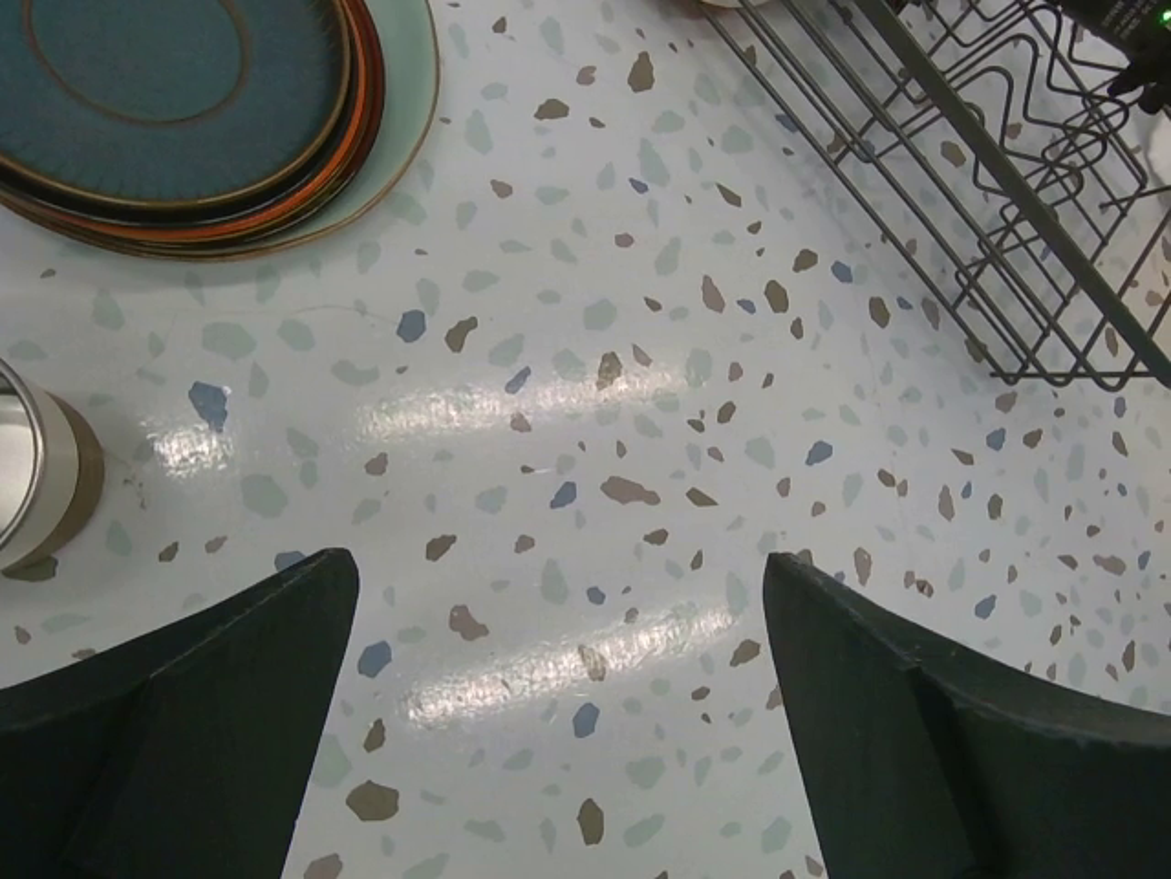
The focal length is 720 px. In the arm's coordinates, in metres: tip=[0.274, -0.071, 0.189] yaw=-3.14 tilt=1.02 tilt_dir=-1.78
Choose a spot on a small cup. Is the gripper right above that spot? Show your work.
Small cup: at (50, 453)
Spot straight below the gripper: (441, 554)
Error right in the image ≈ -0.124 m
Error up in the image ≈ 0.028 m
Image right, in the arm's axes = (cos(yaw), sin(yaw)) = (cos(-3.14), sin(-3.14)) = (-1.000, -0.002)
Image up, in the arm's axes = (-sin(yaw), cos(yaw)) = (0.002, -1.000)
Move = error right × image right + error up × image up = -0.124 × (-1.000, -0.002) + 0.028 × (0.002, -1.000) = (0.124, -0.028) m
Goal = tip + move = (0.274, -0.071) + (0.124, -0.028) = (0.398, -0.099) m
Length of the move = √(0.124² + (-0.028)²) = 0.127 m
Lined up (within 0.02 m)? 0.127 ≥ 0.02, so no
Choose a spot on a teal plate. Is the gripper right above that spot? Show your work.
Teal plate: at (169, 105)
Spot straight below the gripper: (441, 554)
Error right in the image ≈ -0.110 m
Error up in the image ≈ 0.158 m
Image right, in the arm's axes = (cos(yaw), sin(yaw)) = (cos(-3.14), sin(-3.14)) = (-1.000, -0.002)
Image up, in the arm's axes = (-sin(yaw), cos(yaw)) = (0.002, -1.000)
Move = error right × image right + error up × image up = -0.110 × (-1.000, -0.002) + 0.158 × (0.002, -1.000) = (0.110, -0.158) m
Goal = tip + move = (0.274, -0.071) + (0.110, -0.158) = (0.384, -0.229) m
Length of the move = √(0.110² + (-0.158)²) = 0.193 m
Lined up (within 0.02 m)? 0.193 ≥ 0.02, so no
